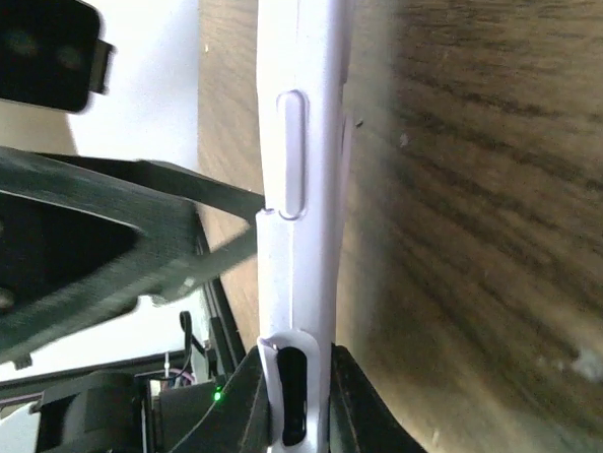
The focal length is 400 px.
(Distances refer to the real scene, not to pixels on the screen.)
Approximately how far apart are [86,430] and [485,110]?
0.33m

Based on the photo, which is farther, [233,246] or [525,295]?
[233,246]

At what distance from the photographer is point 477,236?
0.302 feet

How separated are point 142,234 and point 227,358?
29.2 centimetres

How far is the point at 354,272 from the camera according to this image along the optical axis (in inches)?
5.77

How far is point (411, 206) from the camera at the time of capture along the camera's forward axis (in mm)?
113

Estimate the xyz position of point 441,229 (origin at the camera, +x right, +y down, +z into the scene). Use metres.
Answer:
(0.036, 0.001, 0.103)

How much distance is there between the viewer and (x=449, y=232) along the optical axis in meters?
0.10

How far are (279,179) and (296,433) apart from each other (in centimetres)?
4.7

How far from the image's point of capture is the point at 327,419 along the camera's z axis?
0.07 metres

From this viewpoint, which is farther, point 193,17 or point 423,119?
point 193,17

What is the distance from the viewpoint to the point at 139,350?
2.249 feet

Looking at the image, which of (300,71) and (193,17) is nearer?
(300,71)

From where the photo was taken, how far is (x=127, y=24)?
0.45 meters

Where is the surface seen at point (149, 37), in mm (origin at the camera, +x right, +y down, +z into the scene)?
(-179, -224, 460)

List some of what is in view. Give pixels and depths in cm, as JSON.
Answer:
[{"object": "side button", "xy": [292, 150], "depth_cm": 6.2}]

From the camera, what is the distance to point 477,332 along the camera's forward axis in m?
0.09

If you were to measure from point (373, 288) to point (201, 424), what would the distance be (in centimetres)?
8.7
